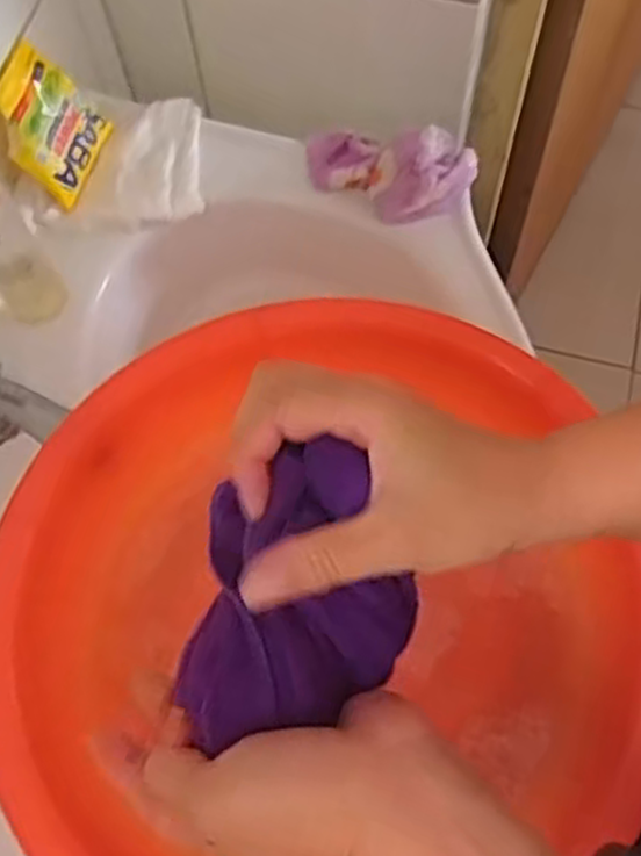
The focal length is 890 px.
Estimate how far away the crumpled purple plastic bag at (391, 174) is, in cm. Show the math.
Endpoints: (308, 177), (478, 168)
True size: about 13.5 cm
Apparent size = sqrt((478 - 308)^2 + (177 - 168)^2) = 170 px
Depth = focal length * true size / apparent size = 890 * 13.5 / 170 = 70.7 cm
